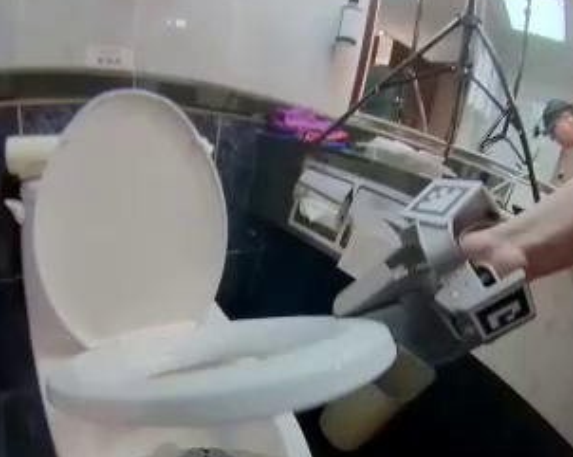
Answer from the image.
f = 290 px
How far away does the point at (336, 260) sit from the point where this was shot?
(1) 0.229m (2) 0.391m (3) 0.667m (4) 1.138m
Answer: (3) 0.667m
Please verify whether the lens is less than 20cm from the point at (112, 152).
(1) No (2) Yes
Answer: (1) No
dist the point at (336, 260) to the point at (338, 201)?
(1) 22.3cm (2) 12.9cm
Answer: (2) 12.9cm
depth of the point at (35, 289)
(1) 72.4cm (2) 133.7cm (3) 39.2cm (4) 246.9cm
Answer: (3) 39.2cm
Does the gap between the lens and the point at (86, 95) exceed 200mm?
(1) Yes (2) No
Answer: (1) Yes
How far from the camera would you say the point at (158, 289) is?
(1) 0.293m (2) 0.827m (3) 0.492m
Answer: (3) 0.492m
